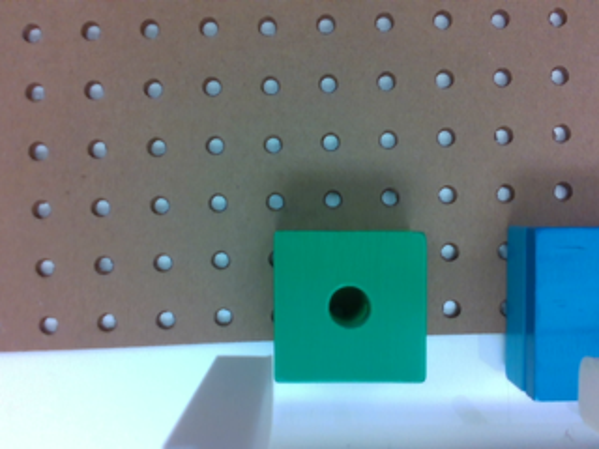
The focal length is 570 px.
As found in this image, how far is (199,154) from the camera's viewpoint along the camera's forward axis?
243 mm

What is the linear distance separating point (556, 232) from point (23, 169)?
0.216m

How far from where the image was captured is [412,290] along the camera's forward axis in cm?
21.6

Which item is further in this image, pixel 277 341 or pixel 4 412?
pixel 4 412

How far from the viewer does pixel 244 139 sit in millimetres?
244

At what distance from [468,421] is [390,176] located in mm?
112

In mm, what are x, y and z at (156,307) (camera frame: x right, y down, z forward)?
(-62, 36, 245)

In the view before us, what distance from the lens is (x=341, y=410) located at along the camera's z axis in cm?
25.0

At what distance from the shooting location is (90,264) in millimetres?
244

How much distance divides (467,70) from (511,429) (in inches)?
6.13

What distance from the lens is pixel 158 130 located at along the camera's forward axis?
243mm

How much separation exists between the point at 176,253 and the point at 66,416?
0.084 m

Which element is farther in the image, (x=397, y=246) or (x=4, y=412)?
(x=4, y=412)

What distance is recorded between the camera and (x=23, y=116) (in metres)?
0.242

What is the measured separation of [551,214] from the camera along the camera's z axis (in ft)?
0.810

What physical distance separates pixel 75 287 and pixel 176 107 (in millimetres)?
87

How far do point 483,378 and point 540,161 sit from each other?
9.6cm

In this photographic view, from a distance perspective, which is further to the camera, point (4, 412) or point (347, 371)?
point (4, 412)

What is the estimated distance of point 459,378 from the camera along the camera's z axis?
25.0 cm

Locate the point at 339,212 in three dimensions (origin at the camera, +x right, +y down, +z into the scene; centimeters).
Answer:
(1.7, -0.5, 24.5)

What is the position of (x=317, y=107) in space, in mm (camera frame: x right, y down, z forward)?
(7, -49, 244)
